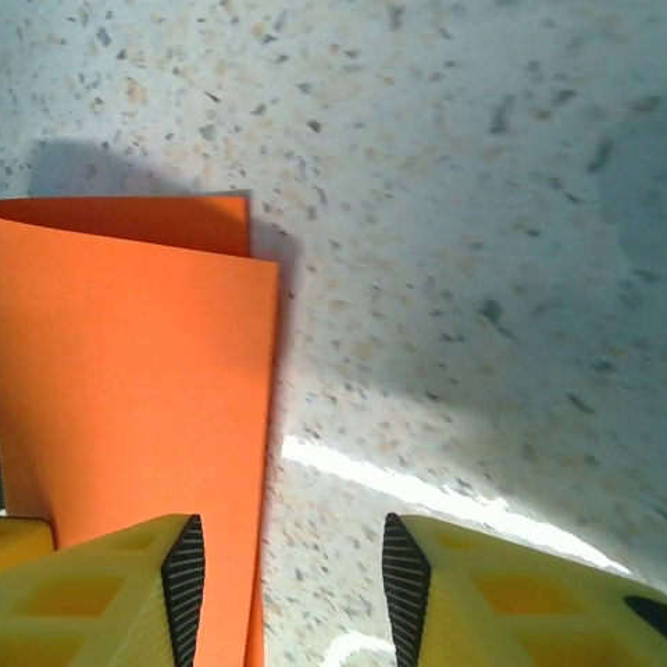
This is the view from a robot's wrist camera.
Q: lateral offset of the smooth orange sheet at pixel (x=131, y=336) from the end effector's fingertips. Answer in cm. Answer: Left 3.9 cm.
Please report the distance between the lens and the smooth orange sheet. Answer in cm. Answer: Around 13.2 cm.
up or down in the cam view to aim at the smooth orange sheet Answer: Up.
